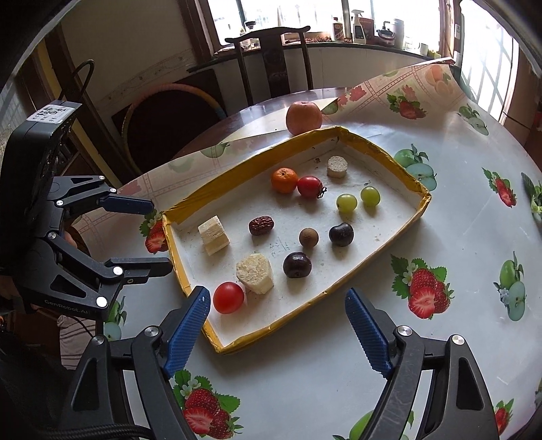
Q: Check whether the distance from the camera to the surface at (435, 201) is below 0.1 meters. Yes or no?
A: no
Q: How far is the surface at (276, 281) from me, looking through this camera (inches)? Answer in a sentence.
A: The camera is separated from the surface at (276, 281) by 8 inches.
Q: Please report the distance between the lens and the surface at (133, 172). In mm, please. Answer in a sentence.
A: The z-distance from the camera to the surface at (133, 172) is 1238 millimeters.
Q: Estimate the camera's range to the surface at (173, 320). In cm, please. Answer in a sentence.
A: The distance between the lens and the surface at (173, 320) is 8 centimeters.
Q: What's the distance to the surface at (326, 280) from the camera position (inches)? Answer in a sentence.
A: The surface at (326, 280) sits 8 inches from the camera.
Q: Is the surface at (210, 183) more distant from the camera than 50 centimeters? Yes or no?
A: no
